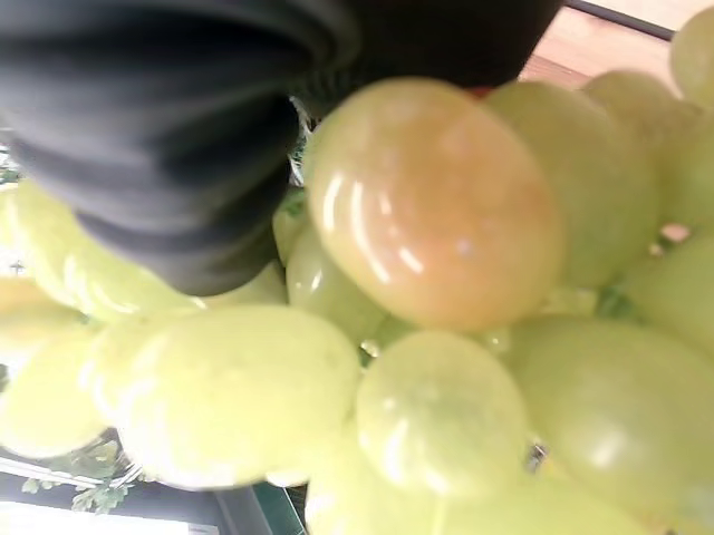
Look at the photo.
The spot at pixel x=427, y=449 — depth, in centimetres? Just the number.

5.1

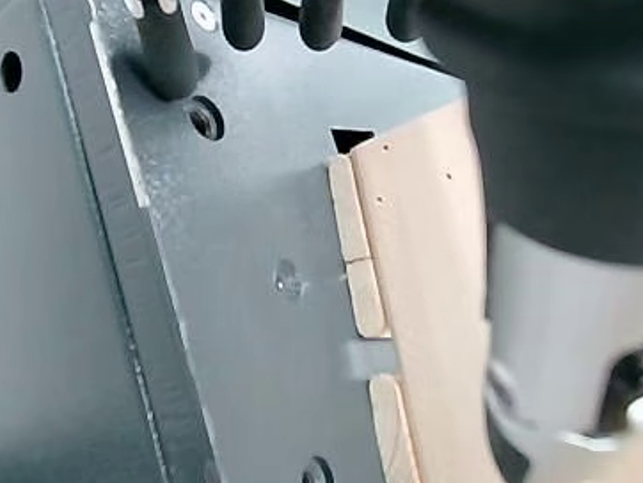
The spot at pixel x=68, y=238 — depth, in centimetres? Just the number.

15.0

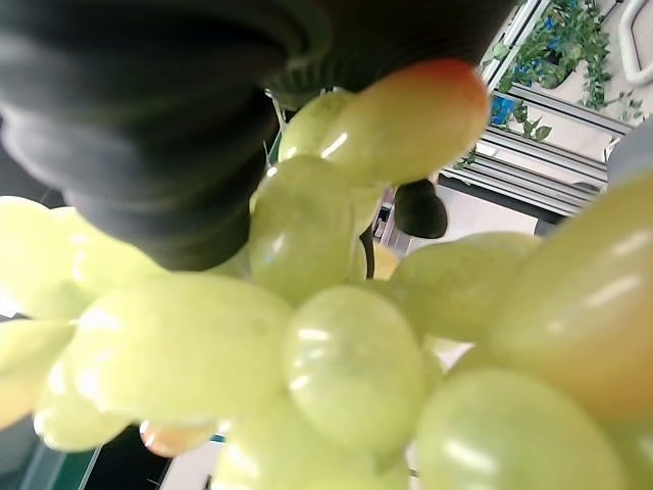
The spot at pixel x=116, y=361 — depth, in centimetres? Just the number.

6.3

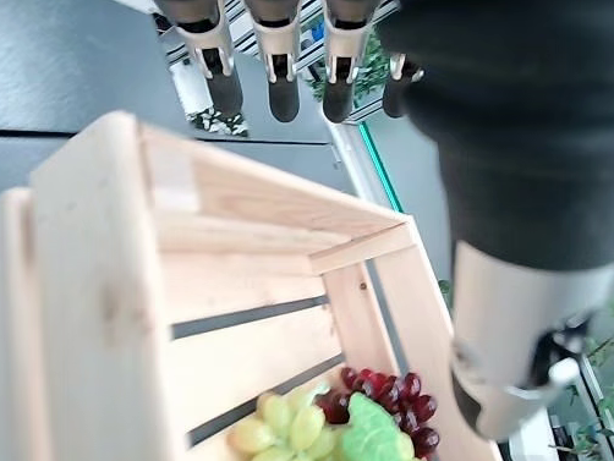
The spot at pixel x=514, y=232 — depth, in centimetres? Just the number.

6.3

